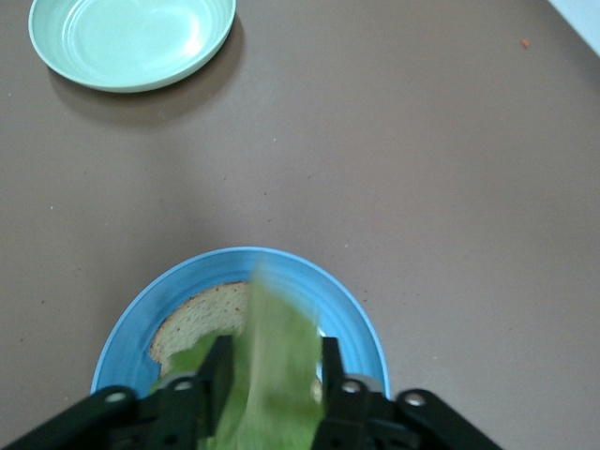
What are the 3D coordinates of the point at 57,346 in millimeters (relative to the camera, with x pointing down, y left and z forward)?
(90, 183, 269)

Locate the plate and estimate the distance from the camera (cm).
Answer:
(355, 319), 26.1 cm

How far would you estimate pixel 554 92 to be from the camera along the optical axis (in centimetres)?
35.7

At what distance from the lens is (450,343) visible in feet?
0.90

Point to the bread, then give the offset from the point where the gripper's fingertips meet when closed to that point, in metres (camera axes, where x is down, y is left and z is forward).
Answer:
[202,314], offset (0.002, 0.060, 0.092)

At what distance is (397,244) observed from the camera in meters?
0.30

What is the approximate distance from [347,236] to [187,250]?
0.434ft

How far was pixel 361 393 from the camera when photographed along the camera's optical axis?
0.371 ft

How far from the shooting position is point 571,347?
10.86 inches

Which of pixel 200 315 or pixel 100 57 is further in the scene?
pixel 100 57

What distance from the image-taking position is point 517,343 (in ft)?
0.91

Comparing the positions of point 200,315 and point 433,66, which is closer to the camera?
point 200,315

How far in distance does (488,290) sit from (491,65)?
0.767 ft

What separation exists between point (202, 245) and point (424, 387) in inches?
7.97

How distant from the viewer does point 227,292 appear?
0.862 feet

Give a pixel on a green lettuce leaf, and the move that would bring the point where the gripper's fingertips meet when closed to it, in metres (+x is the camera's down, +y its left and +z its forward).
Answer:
(277, 348), offset (0.000, 0.001, 0.014)

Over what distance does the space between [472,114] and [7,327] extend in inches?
17.12

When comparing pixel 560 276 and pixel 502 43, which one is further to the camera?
pixel 502 43

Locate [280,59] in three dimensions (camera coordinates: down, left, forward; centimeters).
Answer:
(-16.9, 2.2, 36.5)

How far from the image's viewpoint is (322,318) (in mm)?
270
